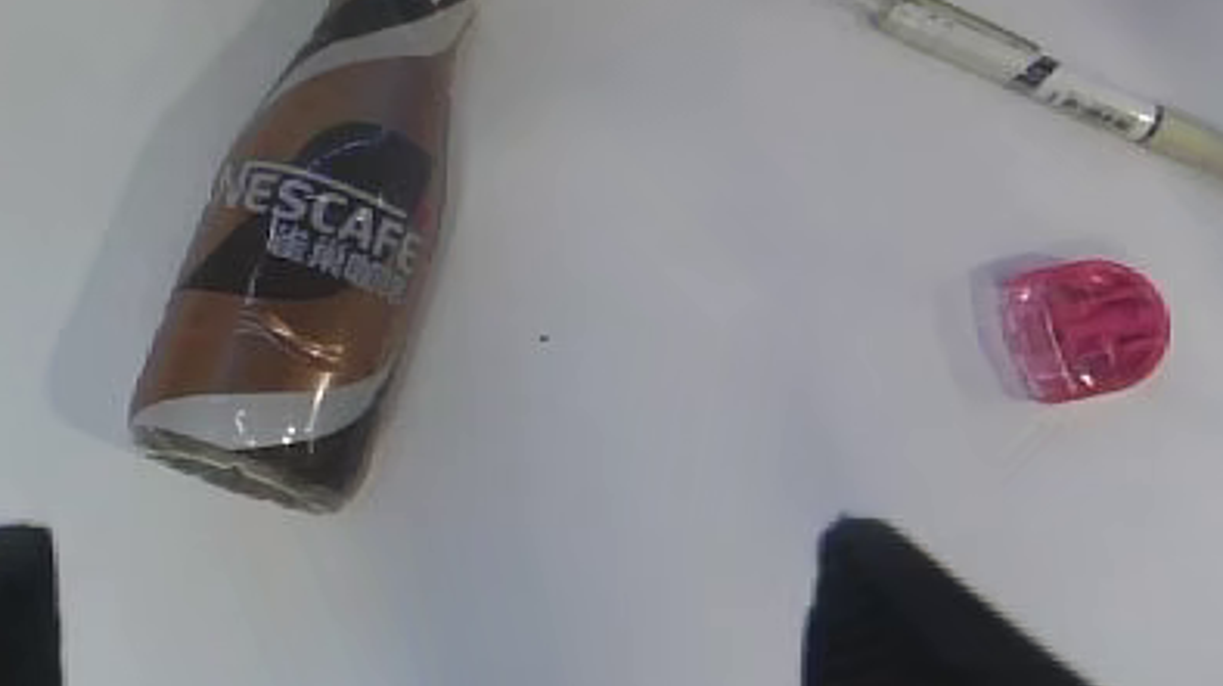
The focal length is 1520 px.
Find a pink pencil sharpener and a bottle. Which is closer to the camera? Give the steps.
Pink pencil sharpener: at (1084, 327), depth ≈ 41.8 cm
Bottle: at (293, 318), depth ≈ 34.4 cm
Comparison: 34.4 < 41.8
Closer to the camera: bottle
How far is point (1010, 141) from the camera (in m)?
0.44
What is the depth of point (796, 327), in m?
0.42
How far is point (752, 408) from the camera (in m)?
0.42
